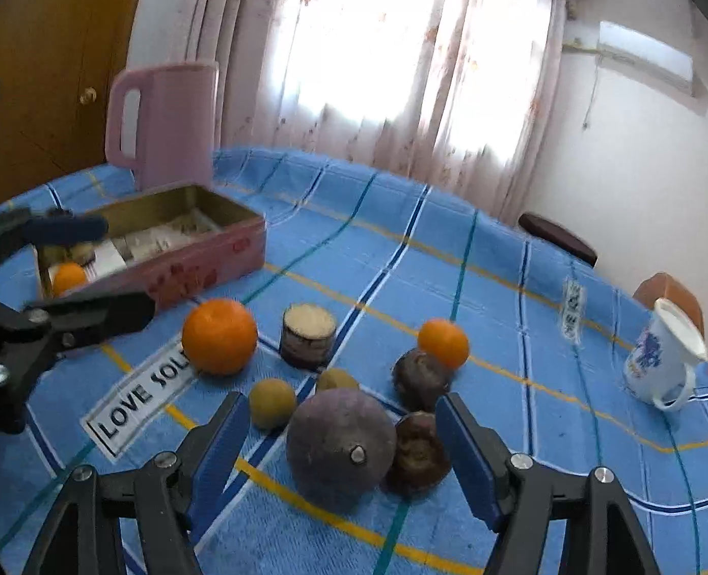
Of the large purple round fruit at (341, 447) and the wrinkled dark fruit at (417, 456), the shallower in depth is the large purple round fruit.
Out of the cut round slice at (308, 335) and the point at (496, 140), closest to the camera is the cut round slice at (308, 335).
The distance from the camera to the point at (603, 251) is 176.6 cm.
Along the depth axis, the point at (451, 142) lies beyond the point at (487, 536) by 141.3 cm.
